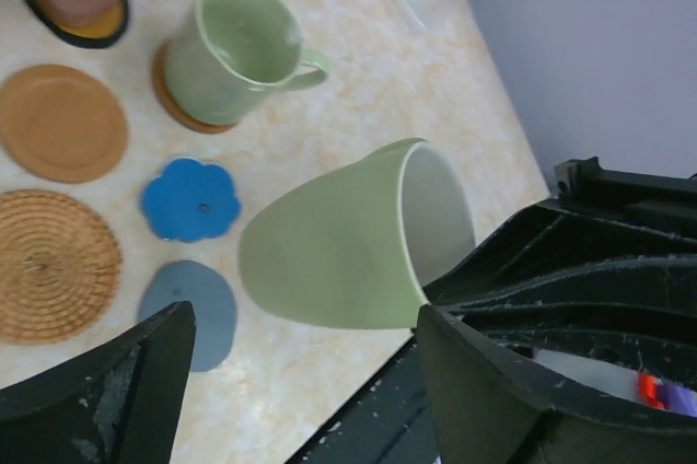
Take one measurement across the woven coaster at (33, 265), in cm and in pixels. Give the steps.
True size ≈ 10.6 cm
Opposite edges: (32, 189), (32, 344)
Apparent size = 344 - 189 = 155 px
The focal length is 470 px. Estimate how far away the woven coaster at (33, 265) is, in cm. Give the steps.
Depth = focal length * true size / apparent size = 470 * 10.6 / 155 = 32.1 cm
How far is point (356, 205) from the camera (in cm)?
19.5
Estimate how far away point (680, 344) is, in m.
0.16
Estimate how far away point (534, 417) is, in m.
0.07
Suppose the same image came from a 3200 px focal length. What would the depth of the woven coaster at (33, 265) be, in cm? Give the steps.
Depth = focal length * true size / apparent size = 3200 * 10.6 / 155 = 218.8 cm
